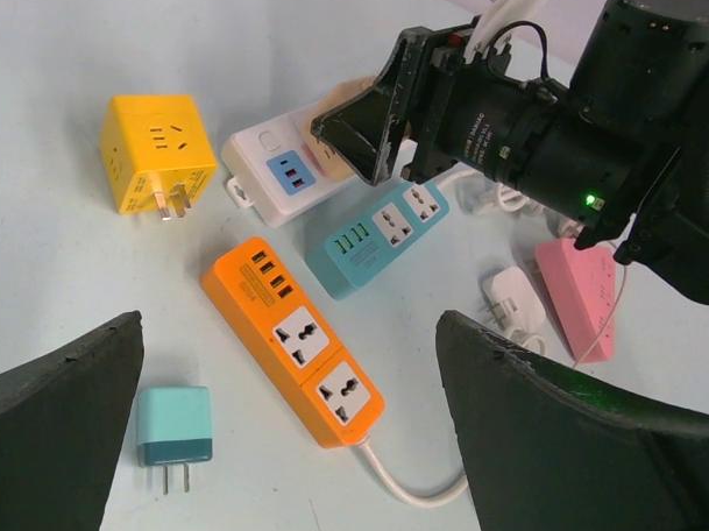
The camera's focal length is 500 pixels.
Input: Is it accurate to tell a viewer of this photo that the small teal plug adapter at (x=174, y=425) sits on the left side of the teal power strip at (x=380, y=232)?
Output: yes
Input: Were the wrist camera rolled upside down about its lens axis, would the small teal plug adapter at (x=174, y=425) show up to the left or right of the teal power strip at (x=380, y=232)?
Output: right
